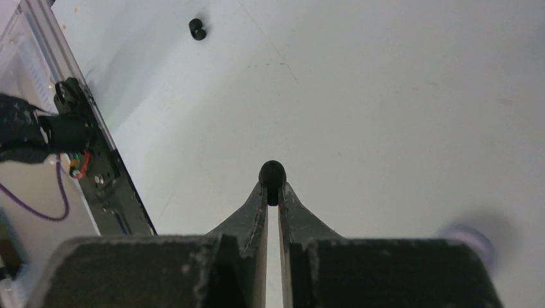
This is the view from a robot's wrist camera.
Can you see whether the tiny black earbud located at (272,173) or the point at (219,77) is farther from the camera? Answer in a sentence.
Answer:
The point at (219,77) is further away.
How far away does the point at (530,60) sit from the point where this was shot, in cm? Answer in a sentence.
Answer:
It's about 22.4 centimeters away.
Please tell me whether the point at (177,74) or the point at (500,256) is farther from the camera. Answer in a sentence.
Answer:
The point at (177,74) is the more distant one.
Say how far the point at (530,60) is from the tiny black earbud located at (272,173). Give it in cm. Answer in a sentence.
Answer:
They're about 24.3 centimeters apart.
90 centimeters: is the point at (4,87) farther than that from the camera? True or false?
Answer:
False
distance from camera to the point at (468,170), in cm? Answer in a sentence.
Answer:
The depth is 24.8 centimeters.
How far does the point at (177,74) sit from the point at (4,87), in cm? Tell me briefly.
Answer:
Roughly 47.5 centimeters in a straight line.
